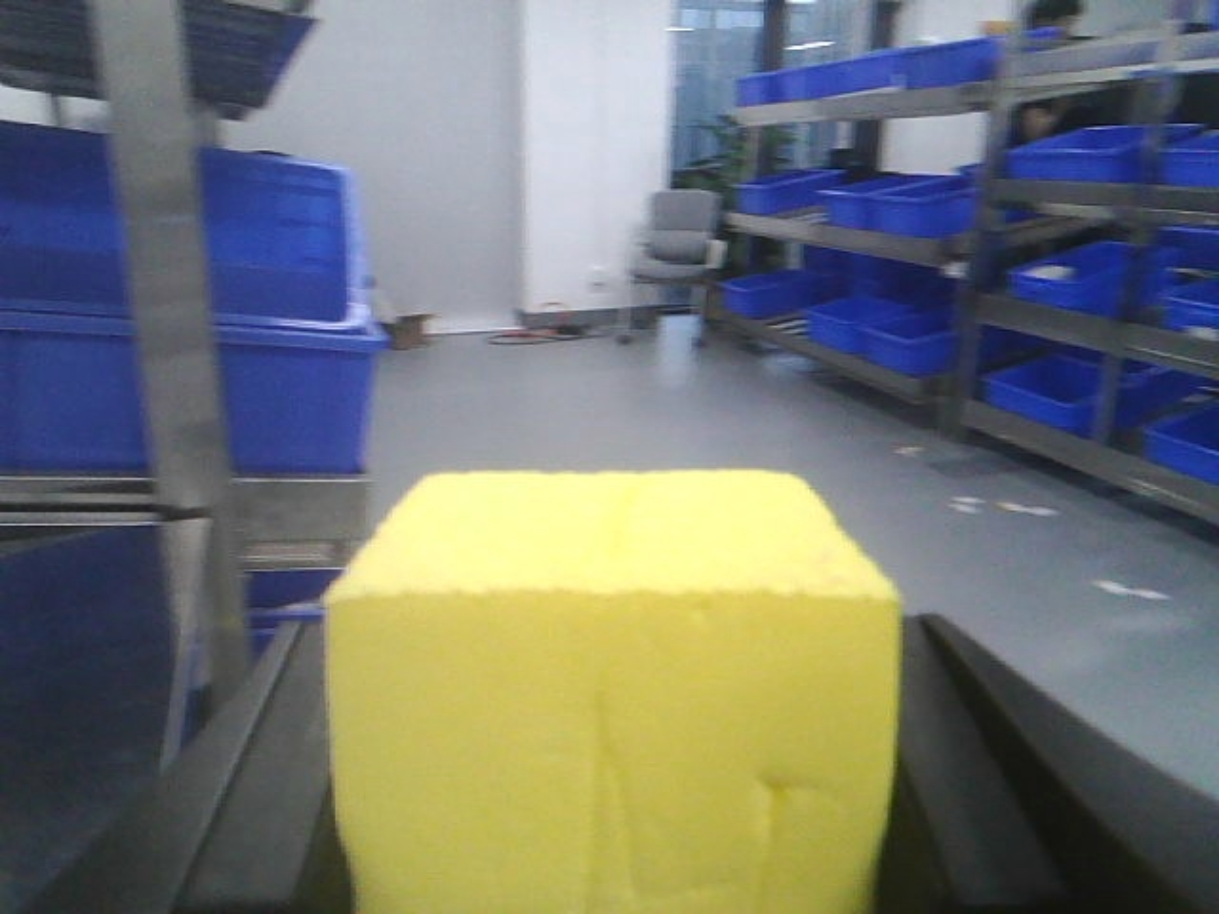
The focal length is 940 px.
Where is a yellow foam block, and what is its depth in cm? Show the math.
Position in the image: (610, 705)
Edges: (328, 692), (898, 692)
Span in the image = 898 − 328 = 570 px
Real span ≈ 4.8 cm
Distance = focal length × real span ÷ span in the image = 940 × 4.8 ÷ 570 = 7.9 cm
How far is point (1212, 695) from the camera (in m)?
1.951
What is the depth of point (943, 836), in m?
0.077
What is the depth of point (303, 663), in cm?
10.1
